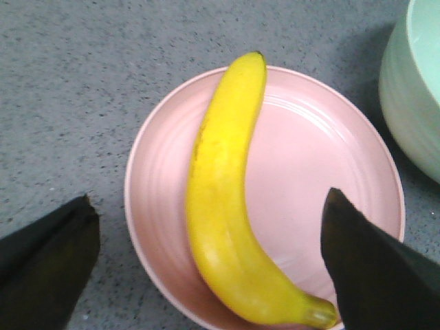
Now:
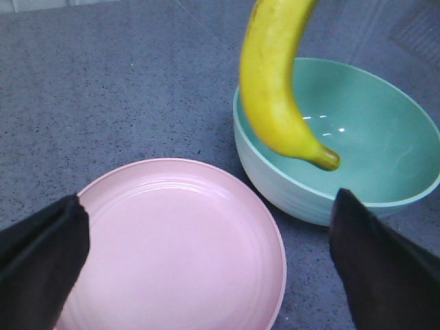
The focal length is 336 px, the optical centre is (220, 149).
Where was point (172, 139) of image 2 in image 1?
[284, 47]
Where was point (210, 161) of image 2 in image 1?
[327, 83]
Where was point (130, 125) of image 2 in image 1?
[236, 19]
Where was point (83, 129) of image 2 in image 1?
[181, 15]
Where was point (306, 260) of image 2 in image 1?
[428, 228]
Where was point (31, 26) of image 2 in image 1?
out of view
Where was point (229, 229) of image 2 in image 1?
[343, 175]
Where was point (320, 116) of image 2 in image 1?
out of view
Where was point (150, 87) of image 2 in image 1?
out of view
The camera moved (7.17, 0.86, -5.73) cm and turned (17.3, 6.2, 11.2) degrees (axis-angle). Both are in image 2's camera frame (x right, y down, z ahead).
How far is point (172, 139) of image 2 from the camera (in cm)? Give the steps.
Match in image 1: (284, 47)
Lens distortion: small
Without the rotation = (284, 47) rotated by (-17.3, -6.2, -11.2) degrees = (235, 145)
Parallax in x = 235 - 172 = 63 px
Pixels from centre = 235 - 220 = 15 px
Depth = (focal length * move right - pixels from centre * move ahead) / parallax = (336 * 7.17 - 15 * (-5.73)) / 63 = (2409.12 - (-85.95)) / 63 = 2495.07 / 63 = 39.6 cm
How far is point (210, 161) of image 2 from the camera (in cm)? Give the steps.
Match in image 1: (327, 83)
Lens distortion: small
Without the rotation = (327, 83) rotated by (-17.3, -6.2, -11.2) degrees = (282, 170)
Parallax in x = 282 - 210 = 72 px
Pixels from centre = 282 - 220 = 62 px
Depth = (focal length * move right - pixels from centre * move ahead) / parallax = (336 * 7.17 - 62 * (-5.73)) / 72 = (2409.12 - (-355.26)) / 72 = 2764.38 / 72 = 38.4 cm
